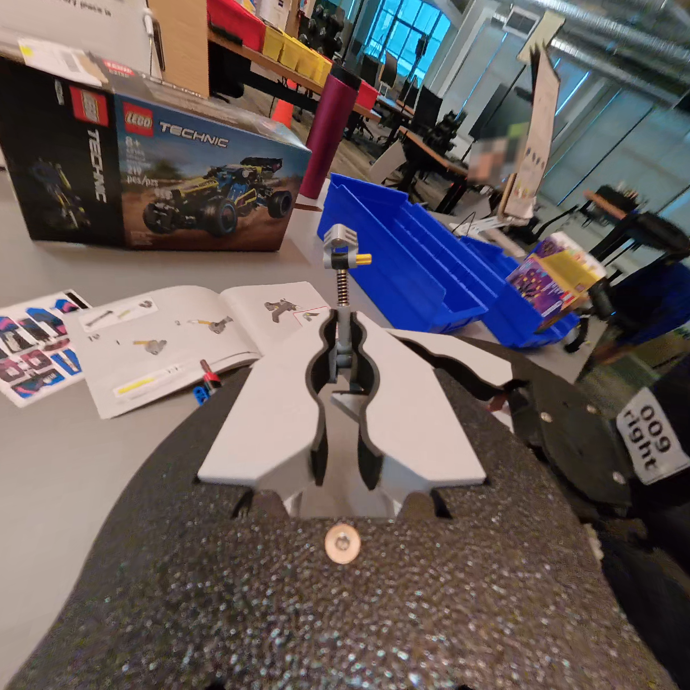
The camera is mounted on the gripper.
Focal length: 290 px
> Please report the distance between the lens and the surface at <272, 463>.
approx. 2.6 inches
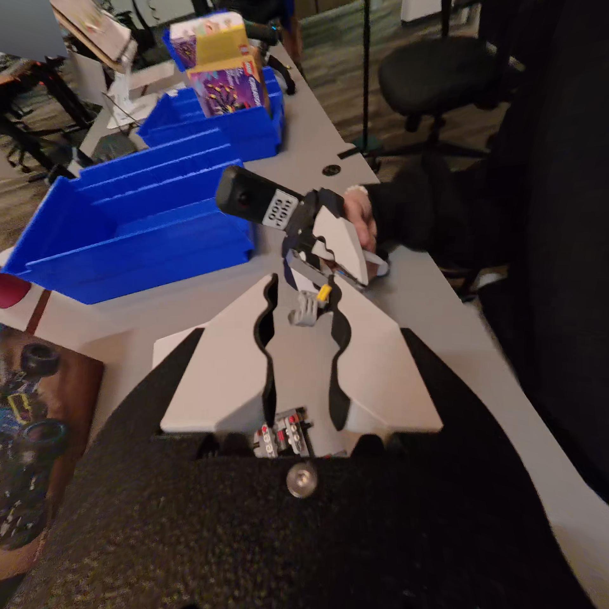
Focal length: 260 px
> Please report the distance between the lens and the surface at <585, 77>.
approx. 6.8 inches
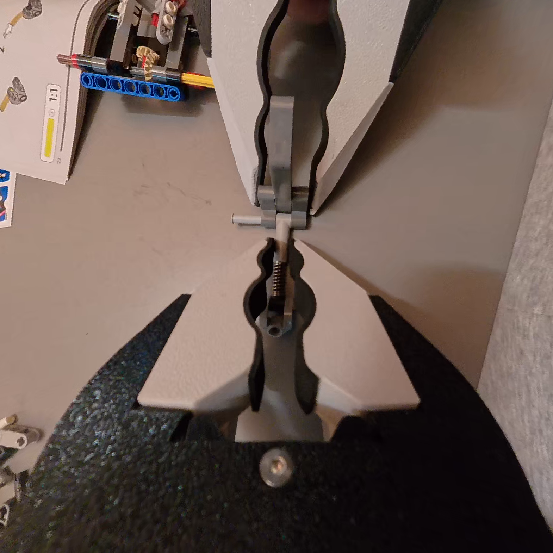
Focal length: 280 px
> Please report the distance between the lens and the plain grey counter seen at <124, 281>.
approx. 6.6 inches
